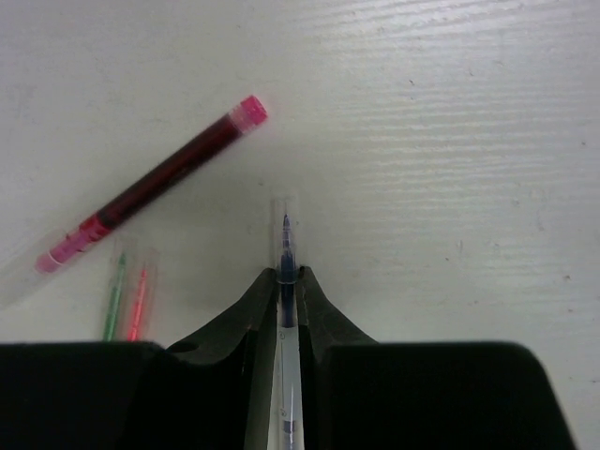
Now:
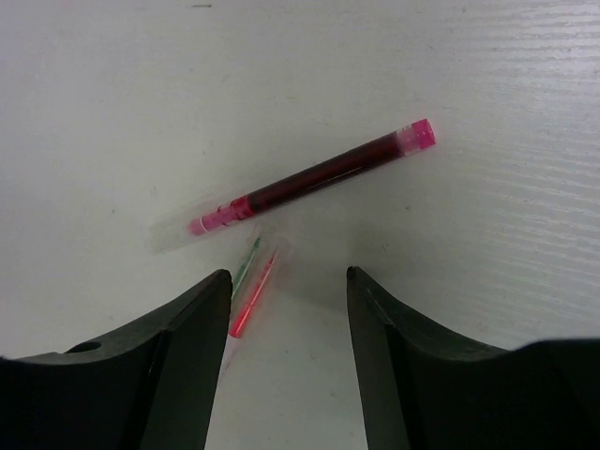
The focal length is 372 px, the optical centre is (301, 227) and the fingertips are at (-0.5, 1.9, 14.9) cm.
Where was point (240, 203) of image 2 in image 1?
[90, 224]
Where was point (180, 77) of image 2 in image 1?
out of view
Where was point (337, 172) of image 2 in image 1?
[185, 165]
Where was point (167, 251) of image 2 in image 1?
[21, 300]
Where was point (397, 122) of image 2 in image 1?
[229, 103]
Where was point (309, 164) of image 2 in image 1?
[154, 164]
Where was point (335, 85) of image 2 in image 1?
[157, 78]
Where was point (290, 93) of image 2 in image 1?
[111, 94]
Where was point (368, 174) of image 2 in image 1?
[215, 160]
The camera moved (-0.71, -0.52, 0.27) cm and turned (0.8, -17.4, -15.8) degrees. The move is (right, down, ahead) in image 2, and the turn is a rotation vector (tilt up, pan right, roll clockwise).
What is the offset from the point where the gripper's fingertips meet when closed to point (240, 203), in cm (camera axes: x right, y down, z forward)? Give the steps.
Same point in image 1: (90, 224)
Lens distortion: small, but the shift is too small to rely on once the turn is undone
Estimated depth ≈ 15.7 cm
Right of the camera = (x - centre x) * depth / focal length = (240 - 301) * 15.7 / 372 = -2.6 cm
Down from the camera = (y - centre y) * depth / focal length = (203 - 227) * 15.7 / 372 = -1.0 cm
Offset = (right, down, depth) - fingertips = (-2.6, -1.0, 15.7) - (-0.5, 1.9, 14.9) = (-2.1, -2.9, 0.8) cm
Would the fingertips close on that exact spot? no
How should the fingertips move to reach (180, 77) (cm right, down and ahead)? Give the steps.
Same point in image 1: out of view, so can't triangulate
Estimated depth ≈ 16.2 cm
Right of the camera = (x - centre x) * depth / focal length = (180 - 301) * 16.2 / 372 = -5.3 cm
Down from the camera = (y - centre y) * depth / focal length = (77 - 227) * 16.2 / 372 = -6.5 cm
Offset = (right, down, depth) - fingertips = (-5.3, -6.5, 16.2) - (-0.5, 1.9, 14.9) = (-4.8, -8.4, 1.3) cm
Would the fingertips close on that exact spot? no
